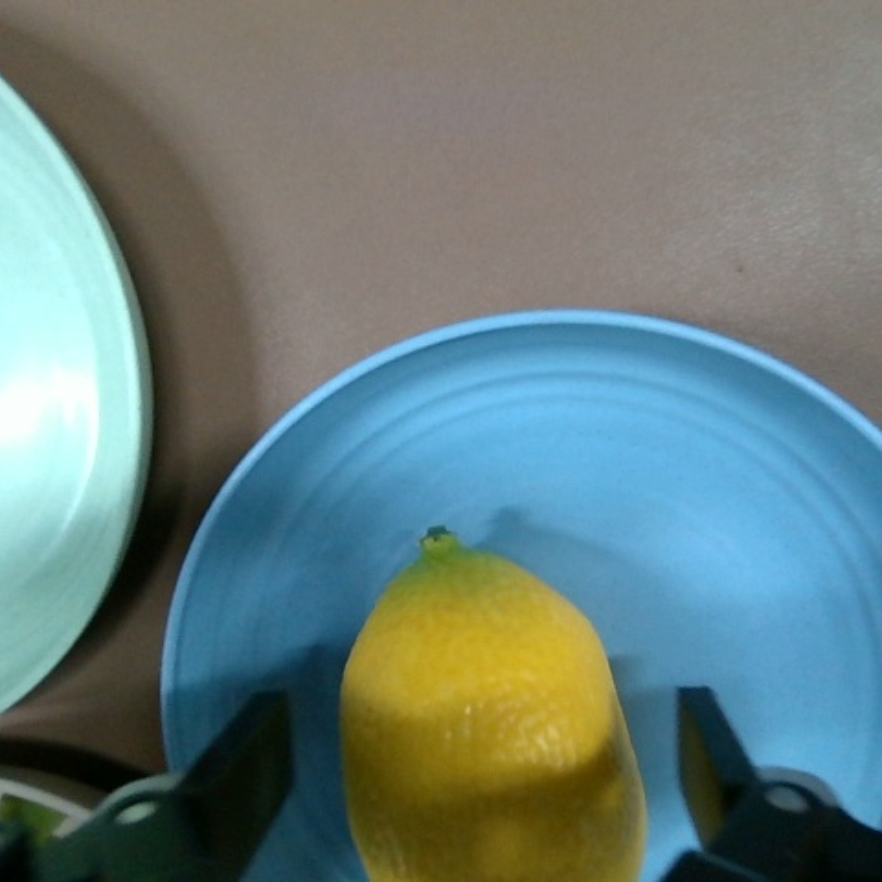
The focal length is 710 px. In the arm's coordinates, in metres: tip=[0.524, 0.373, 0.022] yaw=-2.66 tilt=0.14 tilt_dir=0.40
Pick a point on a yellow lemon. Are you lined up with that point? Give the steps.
Yellow lemon: pixel (493, 726)
Where the gripper would land: (485, 702)
Gap right in the picture ≈ 0.008 m
Gap up in the picture ≈ 0.011 m (measured parallel to the ground, though from here the point appears below the landing spot)
Picture right, in the arm's axes = (cos(yaw), sin(yaw)) = (cos(-2.66), sin(-2.66)) = (-0.886, -0.463)
Picture up, in the arm's axes = (-sin(yaw), cos(yaw)) = (0.463, -0.886)
Move = gap right * picture right + gap up * picture up = 0.008 * (-0.886, -0.463) + 0.011 * (0.463, -0.886) = (-0.002, -0.013) m
New position = tip + move = (0.524, 0.373) + (-0.002, -0.013) = (0.522, 0.360) m
Distance to move = sqrt((-0.002)^2 + (-0.013)^2) = 0.013 m
Lined up (within 0.02 m)? 0.013 < 0.02, so yes
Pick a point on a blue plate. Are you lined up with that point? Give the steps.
Blue plate: pixel (805, 533)
Where the gripper would land: (485, 702)
Gap right in the picture ≈ 0.072 m
Gap up in the picture ≈ 0.039 m
Picture right, in the arm's axes = (cos(yaw), sin(yaw)) = (cos(-2.66), sin(-2.66)) = (-0.886, -0.463)
Picture up, in the arm's axes = (-sin(yaw), cos(yaw)) = (0.463, -0.886)
Move = gap right * picture right + gap up * picture up = 0.072 * (-0.886, -0.463) + 0.039 * (0.463, -0.886) = (-0.046, -0.068) m
New position = tip + move = (0.524, 0.373) + (-0.046, -0.068) = (0.478, 0.305) m
Distance to move = sqrt((-0.046)^2 + (-0.068)^2) = 0.082 m
Lined up (within 0.02 m)? 0.082 >= 0.02, so no
